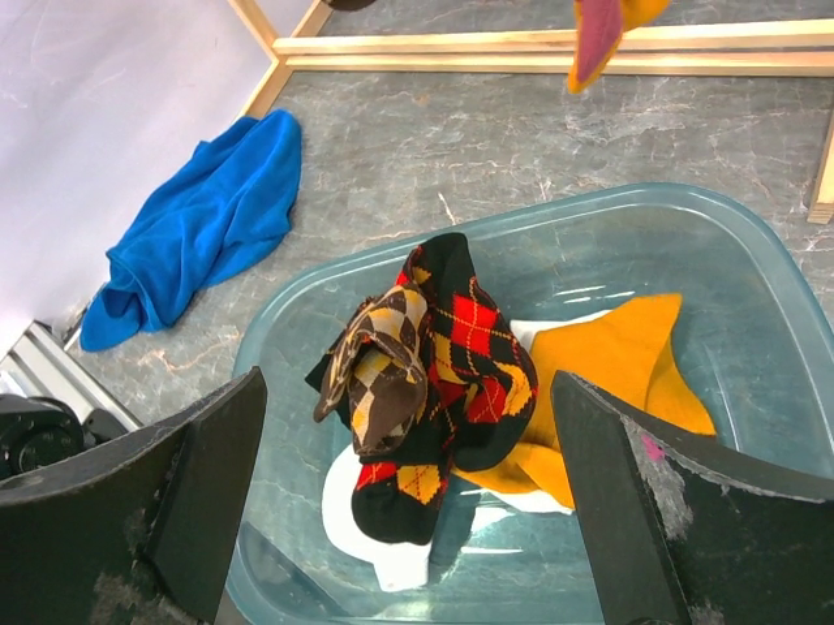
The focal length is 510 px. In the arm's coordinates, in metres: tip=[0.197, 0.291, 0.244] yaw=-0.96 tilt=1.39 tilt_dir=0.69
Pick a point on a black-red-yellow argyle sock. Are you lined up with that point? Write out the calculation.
Black-red-yellow argyle sock: pixel (482, 352)
Going straight down, the gripper lands at: (530, 492)
Gap right in the image ≈ -0.012 m
Gap up in the image ≈ 0.078 m
Image right, in the arm's axes = (cos(yaw), sin(yaw)) = (cos(-0.96), sin(-0.96)) = (0.574, -0.819)
Image up, in the arm's axes = (-sin(yaw), cos(yaw)) = (0.819, 0.574)
Move = gap right × image right + gap up × image up = -0.012 × (0.574, -0.819) + 0.078 × (0.819, 0.574) = (0.057, 0.055) m
New position = tip + move = (0.197, 0.291) + (0.057, 0.055) = (0.254, 0.346) m
Length of the move = √(0.057² + 0.055²) = 0.079 m
Lined up (within 0.02 m)? 0.079 ≥ 0.02, so no
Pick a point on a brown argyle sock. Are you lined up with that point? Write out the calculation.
Brown argyle sock: pixel (378, 371)
Going straight down, the gripper lands at: (530, 492)
Gap right in the image ≈ -0.082 m
Gap up in the image ≈ 0.075 m
Image right, in the arm's axes = (cos(yaw), sin(yaw)) = (cos(-0.96), sin(-0.96)) = (0.574, -0.819)
Image up, in the arm's axes = (-sin(yaw), cos(yaw)) = (0.819, 0.574)
Move = gap right × image right + gap up × image up = -0.082 × (0.574, -0.819) + 0.075 × (0.819, 0.574) = (0.014, 0.110) m
New position = tip + move = (0.197, 0.291) + (0.014, 0.110) = (0.211, 0.401) m
Length of the move = √(0.014² + 0.110²) = 0.111 m
Lined up (within 0.02 m)? 0.111 ≥ 0.02, so no
